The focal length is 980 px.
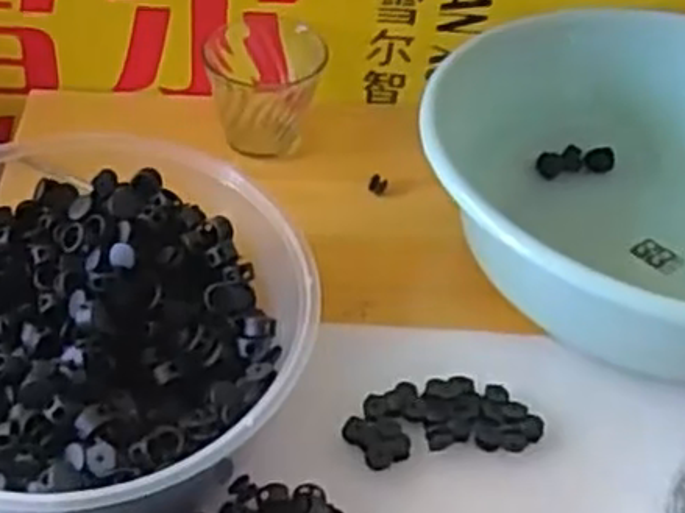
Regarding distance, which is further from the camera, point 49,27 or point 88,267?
point 49,27

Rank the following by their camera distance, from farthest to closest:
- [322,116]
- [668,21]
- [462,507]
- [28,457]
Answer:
[322,116] > [668,21] > [462,507] > [28,457]

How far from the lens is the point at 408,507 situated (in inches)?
20.76

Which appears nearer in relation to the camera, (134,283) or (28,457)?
(28,457)

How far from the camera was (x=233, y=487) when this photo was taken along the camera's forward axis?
0.519m

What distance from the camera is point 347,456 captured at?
1.789 ft

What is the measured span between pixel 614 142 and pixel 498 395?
0.255 meters

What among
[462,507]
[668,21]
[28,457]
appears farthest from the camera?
[668,21]

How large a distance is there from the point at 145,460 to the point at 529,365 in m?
0.245

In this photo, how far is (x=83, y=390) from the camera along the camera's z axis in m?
0.499

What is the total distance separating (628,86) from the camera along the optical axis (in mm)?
719

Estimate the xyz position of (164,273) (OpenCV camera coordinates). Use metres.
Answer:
(-0.102, 0.010, 0.558)

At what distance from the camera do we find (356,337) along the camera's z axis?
593 mm

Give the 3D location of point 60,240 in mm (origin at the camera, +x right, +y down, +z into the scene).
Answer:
(-166, -9, 563)

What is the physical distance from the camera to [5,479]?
437 mm

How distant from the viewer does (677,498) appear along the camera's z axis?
543 mm

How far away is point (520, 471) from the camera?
1.811 ft

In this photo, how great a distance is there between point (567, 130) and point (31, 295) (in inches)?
15.92

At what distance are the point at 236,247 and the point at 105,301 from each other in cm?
8.5

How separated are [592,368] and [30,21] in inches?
19.04

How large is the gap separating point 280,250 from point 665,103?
33.2 cm

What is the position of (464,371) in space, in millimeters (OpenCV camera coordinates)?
(69, 67, 587)

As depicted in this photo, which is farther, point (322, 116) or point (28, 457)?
point (322, 116)
